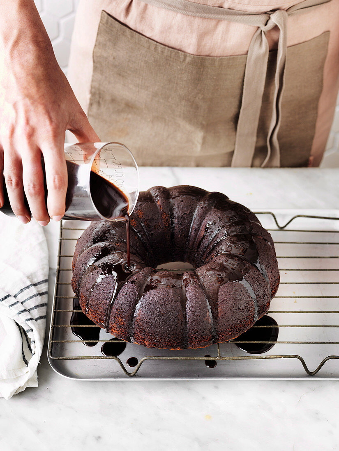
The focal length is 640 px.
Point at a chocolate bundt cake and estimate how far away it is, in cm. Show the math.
Position in the image: (169, 292)
Endpoints: (72, 281), (276, 260)
Size in pixels = sqrt((276 - 72)^2 + (281 - 260)^2) = 205 px
True size ≈ 24.5 cm
Depth = focal length * true size / size in pixels = 640 * 24.5 / 205 = 76.5 cm
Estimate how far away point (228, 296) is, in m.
0.738
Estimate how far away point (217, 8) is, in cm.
90.8
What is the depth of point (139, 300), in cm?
73.9
